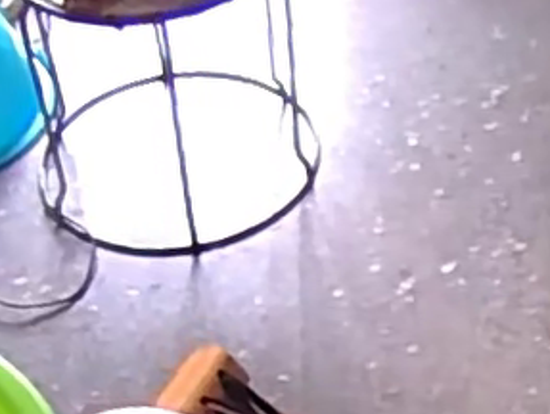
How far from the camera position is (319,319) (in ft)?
3.795

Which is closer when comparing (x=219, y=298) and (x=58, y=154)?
(x=219, y=298)

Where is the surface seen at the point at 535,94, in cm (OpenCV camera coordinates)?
(30.8, -13.3, 137.7)

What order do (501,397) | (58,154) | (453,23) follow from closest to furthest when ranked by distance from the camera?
(501,397) → (58,154) → (453,23)

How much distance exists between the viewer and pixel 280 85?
139.9cm

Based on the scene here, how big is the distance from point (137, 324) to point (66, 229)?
18.2cm

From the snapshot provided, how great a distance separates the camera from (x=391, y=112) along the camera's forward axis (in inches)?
54.36

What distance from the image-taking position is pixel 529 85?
1391 mm

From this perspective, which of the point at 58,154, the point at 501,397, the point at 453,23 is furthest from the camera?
the point at 453,23

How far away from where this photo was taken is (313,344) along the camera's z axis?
1.134 m

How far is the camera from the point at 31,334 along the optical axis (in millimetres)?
1184

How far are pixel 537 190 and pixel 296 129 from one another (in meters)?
0.318

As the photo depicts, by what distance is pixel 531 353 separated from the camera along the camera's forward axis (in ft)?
3.588

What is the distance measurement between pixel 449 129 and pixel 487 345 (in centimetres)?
32.9

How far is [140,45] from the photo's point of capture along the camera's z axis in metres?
1.604

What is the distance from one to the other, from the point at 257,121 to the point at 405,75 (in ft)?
0.625

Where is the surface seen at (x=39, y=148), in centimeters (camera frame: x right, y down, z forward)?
(-27.1, -6.7, 131.6)

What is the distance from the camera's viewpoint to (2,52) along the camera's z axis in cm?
139.3

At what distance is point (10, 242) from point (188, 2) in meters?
0.377

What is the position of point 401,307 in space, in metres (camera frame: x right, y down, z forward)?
(0.126, 0.101, 1.155)

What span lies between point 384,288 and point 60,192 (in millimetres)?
401

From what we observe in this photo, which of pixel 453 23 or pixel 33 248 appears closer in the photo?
pixel 33 248

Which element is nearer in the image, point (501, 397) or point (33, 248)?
point (501, 397)
